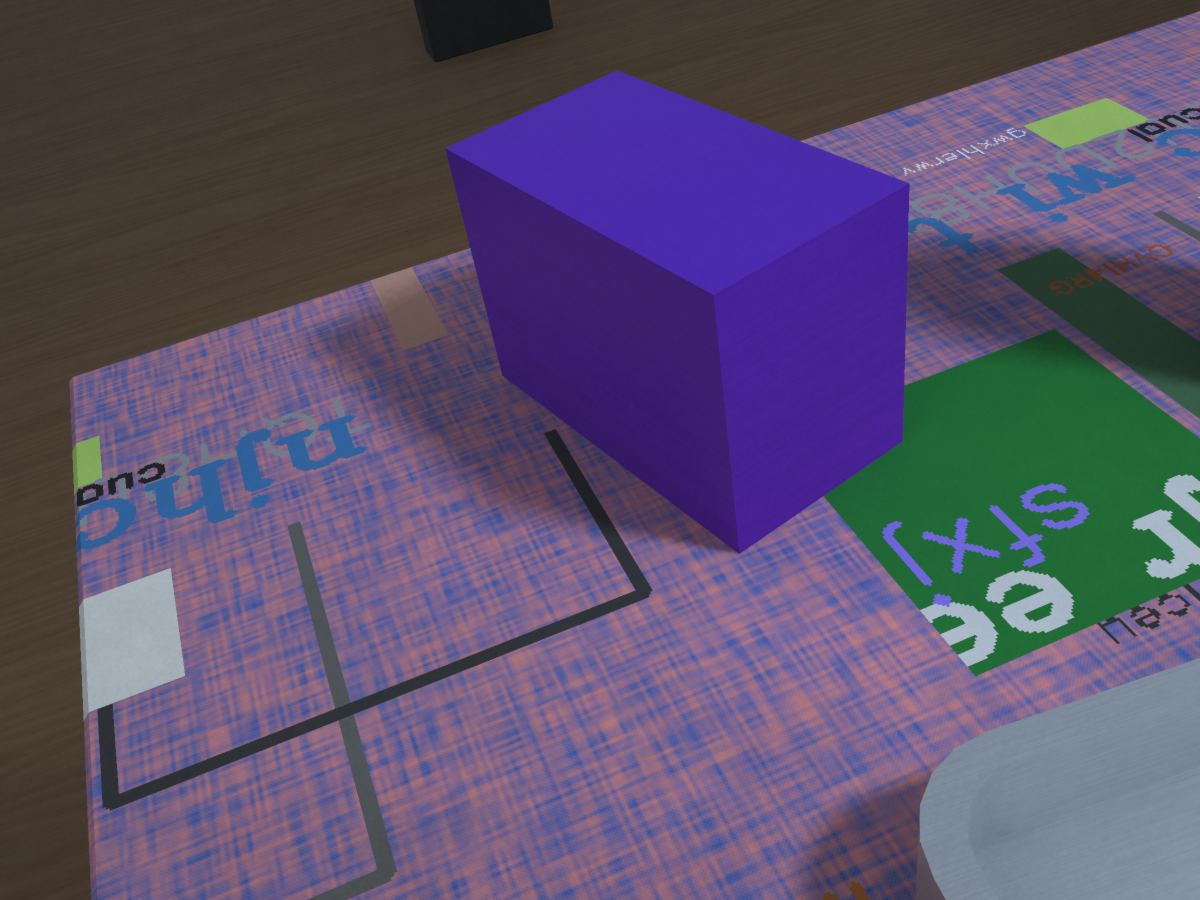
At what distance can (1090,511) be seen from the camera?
0.268 m

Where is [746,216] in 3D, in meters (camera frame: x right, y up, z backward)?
(0.031, 0.050, -0.249)

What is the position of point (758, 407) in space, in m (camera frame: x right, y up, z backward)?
(0.034, 0.009, -0.253)

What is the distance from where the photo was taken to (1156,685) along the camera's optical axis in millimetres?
202

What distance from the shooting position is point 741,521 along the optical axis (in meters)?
0.269

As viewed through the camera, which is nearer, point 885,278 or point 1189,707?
point 1189,707

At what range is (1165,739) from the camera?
0.668ft

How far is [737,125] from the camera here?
0.282 metres

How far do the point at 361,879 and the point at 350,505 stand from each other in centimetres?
11.0

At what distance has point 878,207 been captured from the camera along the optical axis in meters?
0.247

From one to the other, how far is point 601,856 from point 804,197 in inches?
5.55

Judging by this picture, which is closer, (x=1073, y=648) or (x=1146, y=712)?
(x=1146, y=712)

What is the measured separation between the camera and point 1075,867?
0.202m

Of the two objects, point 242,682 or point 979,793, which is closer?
point 979,793

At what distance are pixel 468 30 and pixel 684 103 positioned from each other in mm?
2517

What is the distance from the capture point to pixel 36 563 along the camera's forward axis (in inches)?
60.39

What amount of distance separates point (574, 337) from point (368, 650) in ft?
0.294
